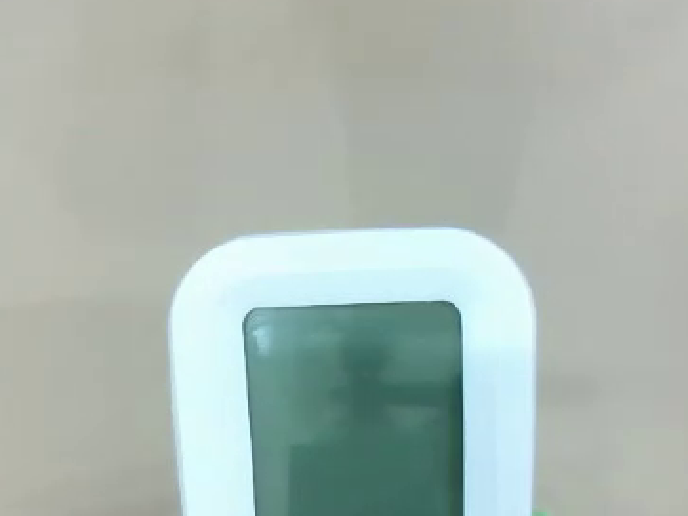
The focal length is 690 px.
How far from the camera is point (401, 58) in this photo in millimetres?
317

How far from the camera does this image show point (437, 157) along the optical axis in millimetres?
311

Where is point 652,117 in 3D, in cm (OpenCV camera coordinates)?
(14.6, -7.1, 30.6)

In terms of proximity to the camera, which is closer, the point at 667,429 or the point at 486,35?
the point at 667,429

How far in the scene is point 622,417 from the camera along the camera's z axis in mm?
293

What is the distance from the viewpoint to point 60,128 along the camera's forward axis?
32.7cm

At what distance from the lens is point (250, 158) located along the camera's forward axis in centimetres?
31.8

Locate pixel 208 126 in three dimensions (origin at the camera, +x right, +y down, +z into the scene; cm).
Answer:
(-6.3, -6.3, 32.1)

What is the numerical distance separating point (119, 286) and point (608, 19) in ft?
0.88

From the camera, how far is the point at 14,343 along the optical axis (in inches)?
12.53

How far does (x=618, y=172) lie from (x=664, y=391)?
10.3 centimetres

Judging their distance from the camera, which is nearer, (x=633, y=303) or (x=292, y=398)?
(x=292, y=398)

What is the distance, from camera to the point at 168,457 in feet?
1.01

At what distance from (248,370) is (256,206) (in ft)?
0.69

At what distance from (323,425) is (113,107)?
0.860 feet

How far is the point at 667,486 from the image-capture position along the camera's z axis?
288 mm

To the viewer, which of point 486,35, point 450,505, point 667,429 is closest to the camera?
point 450,505
